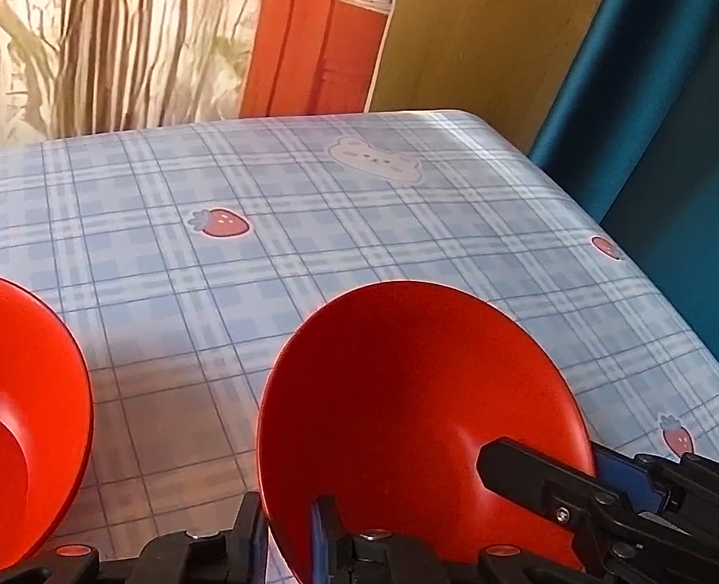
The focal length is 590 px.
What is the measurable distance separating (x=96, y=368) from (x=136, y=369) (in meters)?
0.02

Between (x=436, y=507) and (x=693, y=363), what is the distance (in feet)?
0.78

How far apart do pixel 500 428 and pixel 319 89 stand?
1.067 ft

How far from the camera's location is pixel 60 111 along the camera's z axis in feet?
1.25

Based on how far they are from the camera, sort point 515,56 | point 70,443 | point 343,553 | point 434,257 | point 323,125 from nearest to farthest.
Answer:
point 343,553
point 70,443
point 434,257
point 323,125
point 515,56

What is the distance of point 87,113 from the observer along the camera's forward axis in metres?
0.40

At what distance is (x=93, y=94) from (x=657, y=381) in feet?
1.38

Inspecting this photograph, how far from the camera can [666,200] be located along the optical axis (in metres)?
0.42

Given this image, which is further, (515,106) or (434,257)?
(515,106)

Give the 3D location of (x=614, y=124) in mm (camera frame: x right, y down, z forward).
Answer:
(264, -178, 552)

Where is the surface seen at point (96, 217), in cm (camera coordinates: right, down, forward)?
(-13.0, -4.0, 27.3)

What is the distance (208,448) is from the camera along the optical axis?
0.662 feet

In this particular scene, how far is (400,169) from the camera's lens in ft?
1.28

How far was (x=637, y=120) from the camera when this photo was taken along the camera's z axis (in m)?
0.53

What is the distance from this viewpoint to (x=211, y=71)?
15.88 inches

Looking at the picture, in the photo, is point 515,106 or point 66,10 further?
point 515,106

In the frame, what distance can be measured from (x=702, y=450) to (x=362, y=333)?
22.3 centimetres

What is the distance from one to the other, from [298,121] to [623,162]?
0.34 metres

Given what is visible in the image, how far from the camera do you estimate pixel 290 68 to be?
1.386ft

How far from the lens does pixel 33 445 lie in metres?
0.17

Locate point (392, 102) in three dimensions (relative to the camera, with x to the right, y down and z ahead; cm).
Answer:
(3.2, -16.8, 50.3)

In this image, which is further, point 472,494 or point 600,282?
point 600,282

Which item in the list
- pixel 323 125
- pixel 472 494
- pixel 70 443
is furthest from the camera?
pixel 323 125
